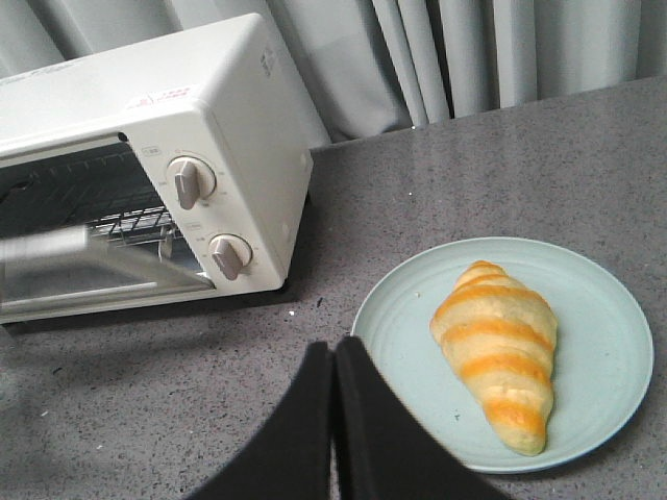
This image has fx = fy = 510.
The bread seen at [500, 349] and the pale green plate seen at [604, 313] sit about 9.7 cm from each other.
Behind the pale green plate seen at [604, 313], at a greater camera distance, sits the spot at pixel [554, 221], by 10.0 cm.
Of the two, the spot at pixel [625, 77] and the bread seen at [500, 349], the farther is the spot at pixel [625, 77].
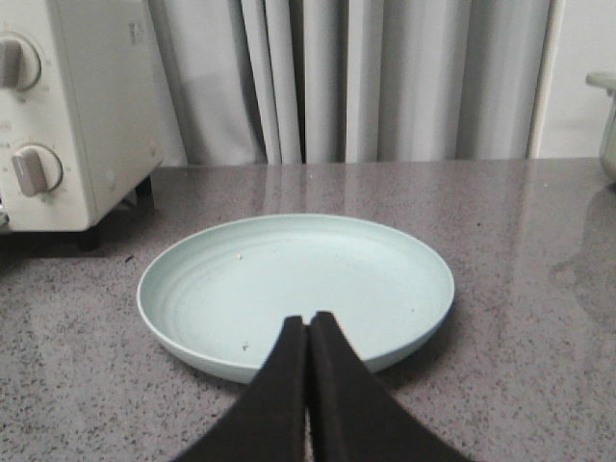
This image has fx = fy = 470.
The spot at pixel [64, 74] and the oven seen at [68, 116] sit about 3.0 cm from each other.
Behind the spot at pixel [27, 204], at a greater camera distance, sits the spot at pixel [344, 169], by 27.7 cm.
Of the two, the pale green plate seen at [288, 279] and the spot at pixel [474, 31], the farther is the spot at pixel [474, 31].
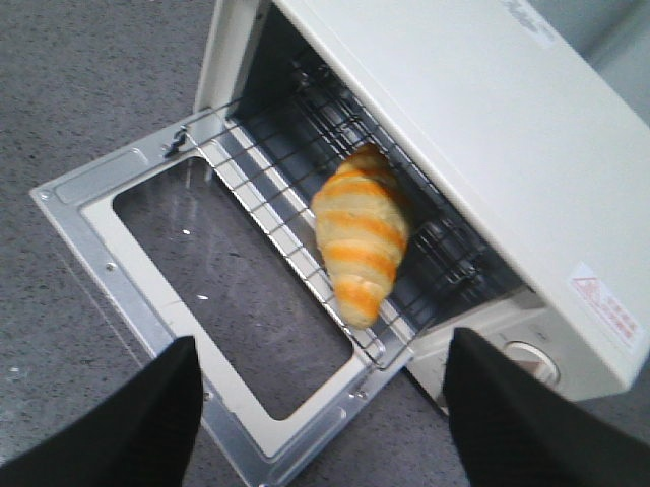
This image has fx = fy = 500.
The bread seen at [358, 233] and the spot at pixel [355, 259] sit about 1.8 cm from each other.
Behind the bread seen at [358, 233], at a greater camera distance, sits the open door seen at [235, 336], by 5.7 cm.
Of the two, the spot at pixel [138, 326] and the spot at pixel [418, 255], the farther is the spot at pixel [418, 255].
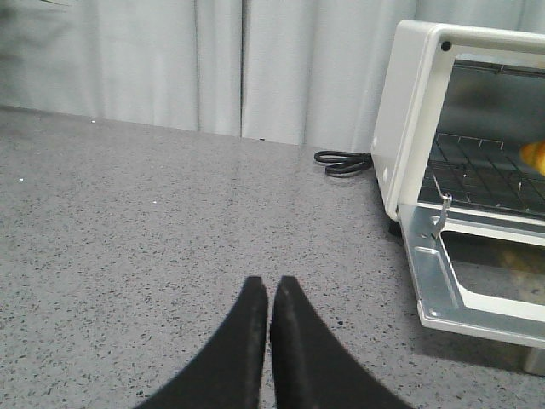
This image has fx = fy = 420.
The oven seen at [410, 128] and the spot at pixel [368, 168] sit about 23.6 cm from each other.
Behind the oven seen at [410, 128], at a greater camera distance, sits the spot at pixel [345, 175], by 20.7 cm.
Of the two, the spot at pixel [348, 44] and the spot at pixel [461, 382], the farther is the spot at pixel [348, 44].
